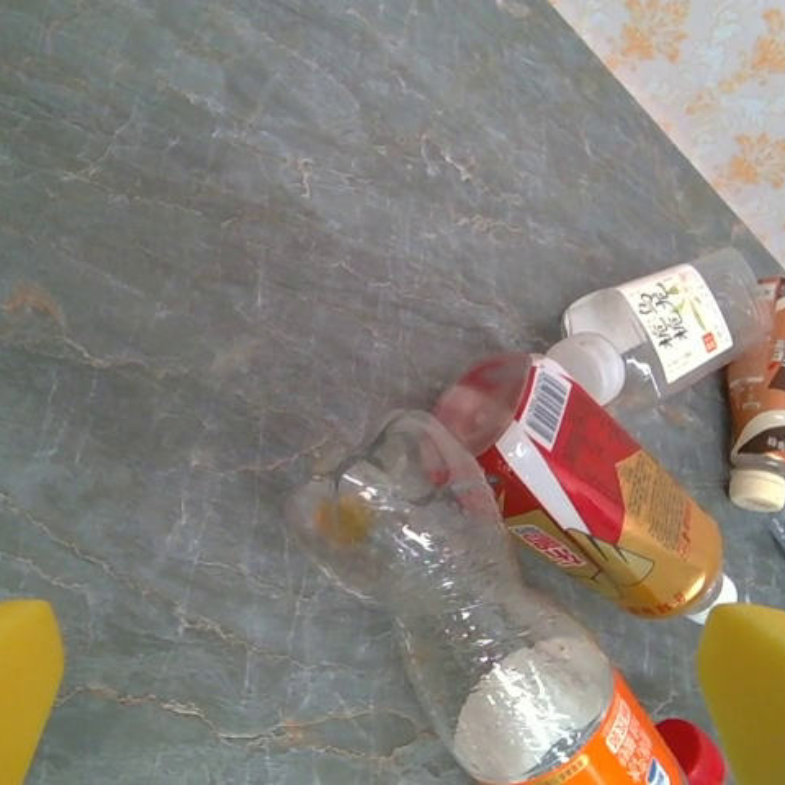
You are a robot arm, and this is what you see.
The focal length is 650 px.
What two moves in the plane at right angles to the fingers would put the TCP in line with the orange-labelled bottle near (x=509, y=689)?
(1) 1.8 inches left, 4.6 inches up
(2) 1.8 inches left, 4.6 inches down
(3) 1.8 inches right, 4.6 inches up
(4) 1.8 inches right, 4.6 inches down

(4)

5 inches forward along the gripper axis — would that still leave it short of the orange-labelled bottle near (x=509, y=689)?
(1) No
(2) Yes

(1)

